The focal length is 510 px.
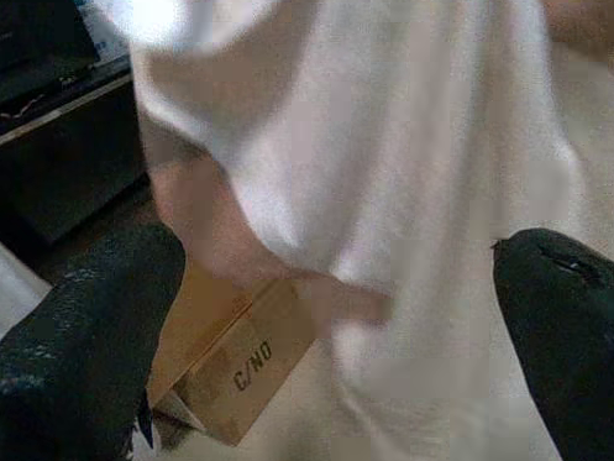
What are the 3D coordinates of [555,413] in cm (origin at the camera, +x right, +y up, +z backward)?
(4.0, -3.0, -8.3)

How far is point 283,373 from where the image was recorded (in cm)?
99.8

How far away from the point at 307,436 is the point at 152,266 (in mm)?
914

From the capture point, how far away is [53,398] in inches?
2.32

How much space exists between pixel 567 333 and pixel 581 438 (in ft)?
0.051

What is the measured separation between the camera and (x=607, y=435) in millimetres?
71

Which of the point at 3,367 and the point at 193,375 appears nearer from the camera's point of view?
the point at 3,367

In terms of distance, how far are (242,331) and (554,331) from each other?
832 millimetres

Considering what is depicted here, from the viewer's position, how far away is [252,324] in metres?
0.897

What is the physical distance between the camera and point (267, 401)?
38.11 inches

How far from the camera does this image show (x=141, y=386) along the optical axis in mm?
81

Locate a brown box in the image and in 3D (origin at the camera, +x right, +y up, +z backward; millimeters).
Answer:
[236, 370], at (-123, -242, -880)

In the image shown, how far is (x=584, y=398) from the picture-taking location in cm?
7.5

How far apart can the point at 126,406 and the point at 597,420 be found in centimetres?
6.8

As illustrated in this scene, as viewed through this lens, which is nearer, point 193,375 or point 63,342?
point 63,342

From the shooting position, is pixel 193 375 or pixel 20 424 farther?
pixel 193 375

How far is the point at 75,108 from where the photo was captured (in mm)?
630

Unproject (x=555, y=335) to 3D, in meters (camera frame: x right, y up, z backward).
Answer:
(0.040, -0.017, -0.081)
